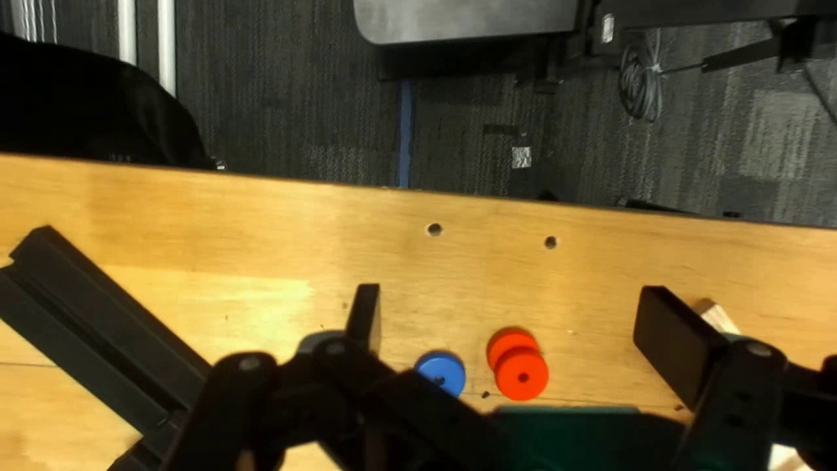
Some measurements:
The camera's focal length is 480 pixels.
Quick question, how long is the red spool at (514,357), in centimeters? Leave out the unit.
4.9

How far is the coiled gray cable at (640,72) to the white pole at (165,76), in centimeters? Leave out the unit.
99.7

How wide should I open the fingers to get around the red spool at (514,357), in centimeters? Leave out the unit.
3.4

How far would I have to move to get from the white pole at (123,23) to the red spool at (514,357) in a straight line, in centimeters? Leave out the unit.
118.6

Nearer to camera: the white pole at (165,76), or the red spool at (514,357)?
red spool

